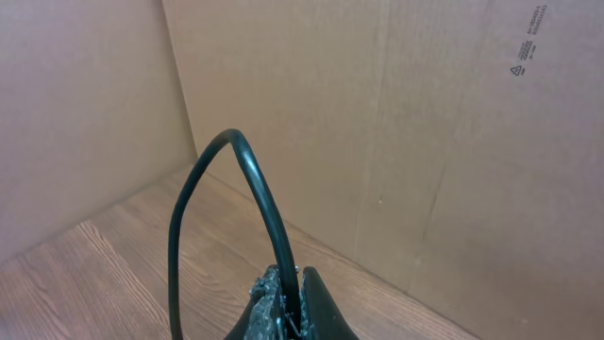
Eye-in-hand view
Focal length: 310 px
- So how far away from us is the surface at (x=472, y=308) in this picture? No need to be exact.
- Approximately 23 in.
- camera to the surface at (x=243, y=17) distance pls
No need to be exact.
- Approximately 25 in.
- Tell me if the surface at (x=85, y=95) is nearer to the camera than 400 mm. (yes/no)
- No.
